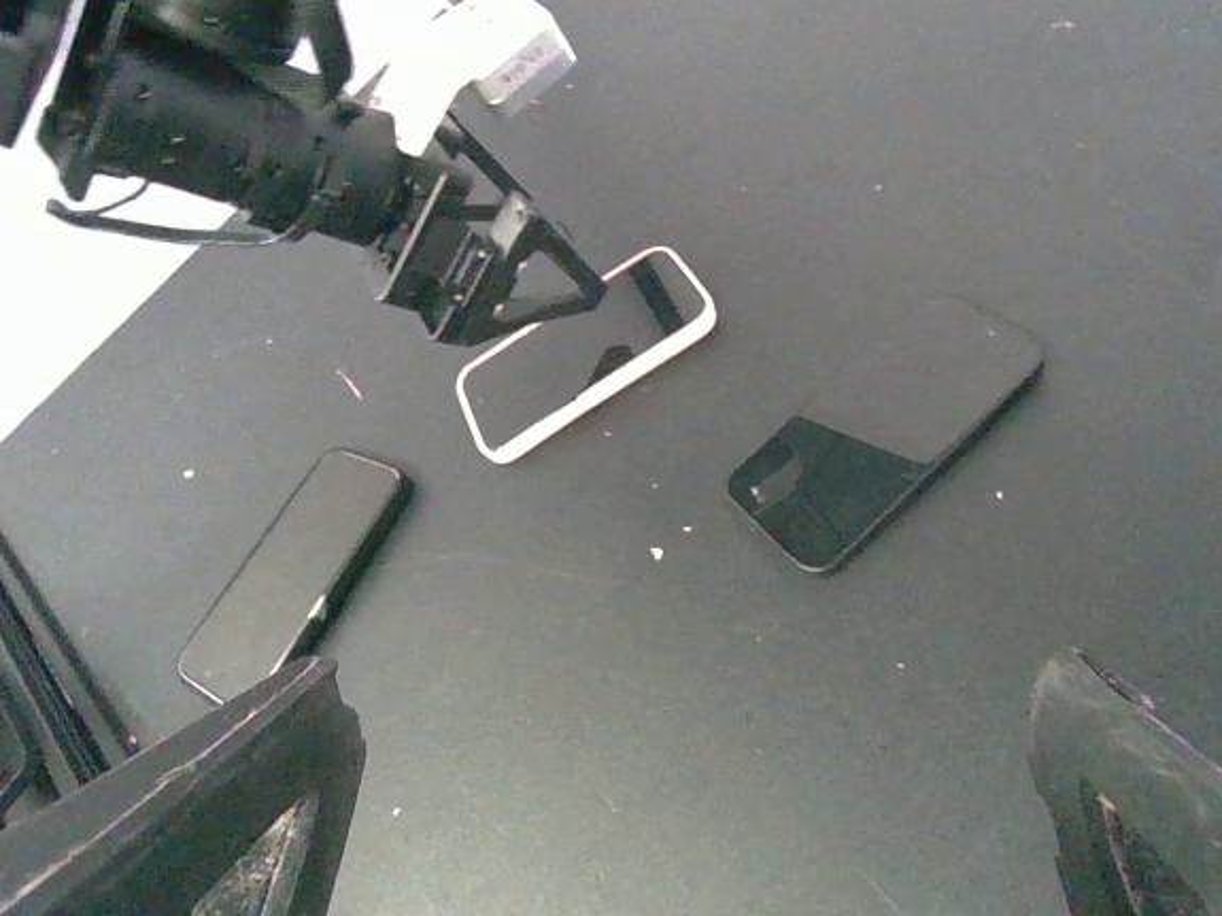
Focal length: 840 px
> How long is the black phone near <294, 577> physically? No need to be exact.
about 6 in
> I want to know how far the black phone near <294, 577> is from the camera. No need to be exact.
about 18 in
